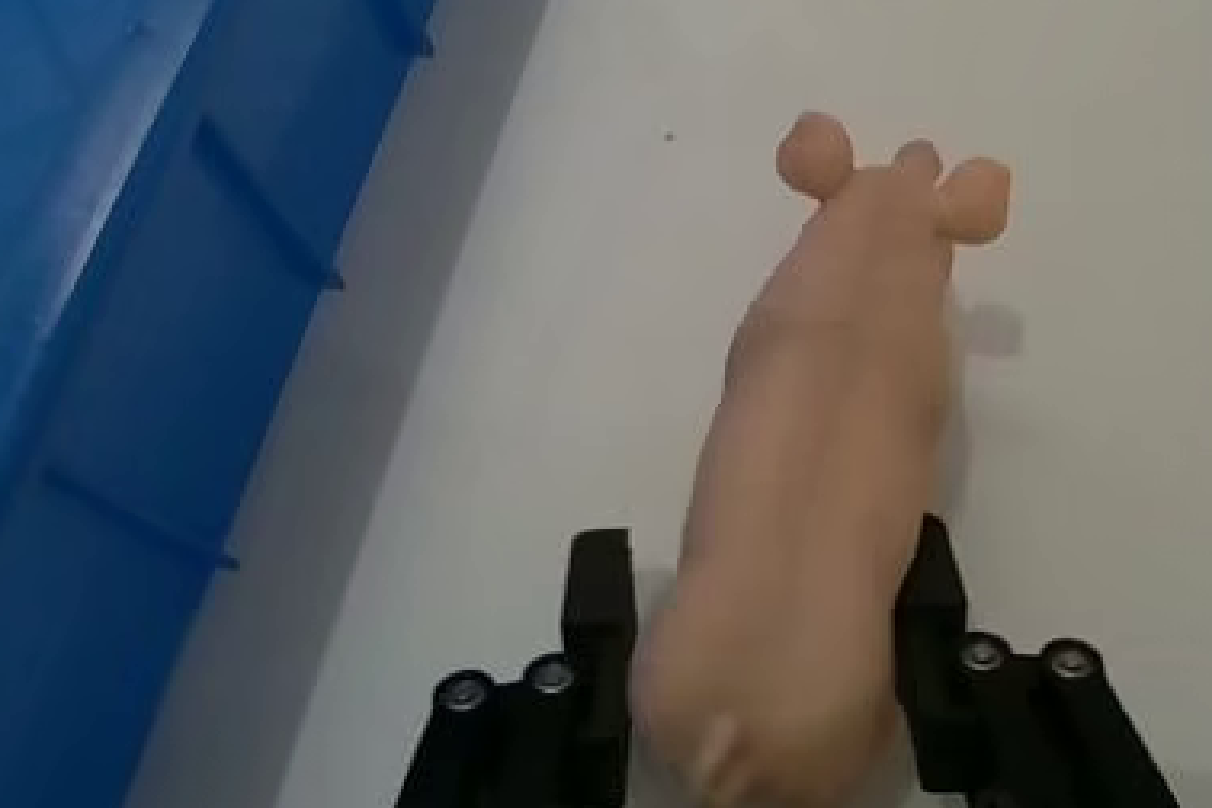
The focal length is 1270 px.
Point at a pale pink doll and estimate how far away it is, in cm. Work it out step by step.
Pixel: (825, 412)
Edge pixels: (703, 447), (930, 506)
Size in the image = sqrt((930 - 703)**2 + (506 - 447)**2) = 235 px
Real size ~ 2.9 cm
Depth = focal length * real size / size in the image = 1270 * 2.9 / 235 = 15.7 cm
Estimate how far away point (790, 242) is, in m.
0.212
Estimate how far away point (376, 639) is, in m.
0.185
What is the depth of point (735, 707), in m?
0.140
